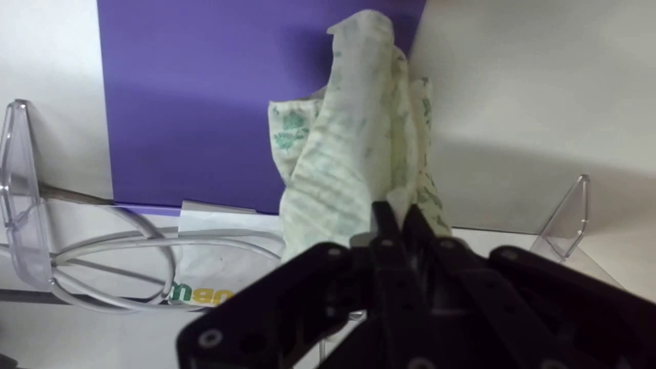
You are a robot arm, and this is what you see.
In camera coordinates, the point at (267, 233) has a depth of 0.449 m.
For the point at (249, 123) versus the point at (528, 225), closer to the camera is the point at (249, 123).
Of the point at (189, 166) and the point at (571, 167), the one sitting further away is the point at (571, 167).
